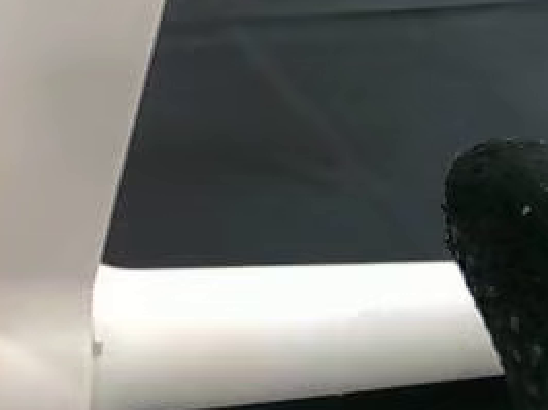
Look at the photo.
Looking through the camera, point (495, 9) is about 49.9 cm away.
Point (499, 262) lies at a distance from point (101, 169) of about 8.5 cm.
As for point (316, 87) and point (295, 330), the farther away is point (316, 87).
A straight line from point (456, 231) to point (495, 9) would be 42.4 cm long.
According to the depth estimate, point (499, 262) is 9.5 cm from the camera.
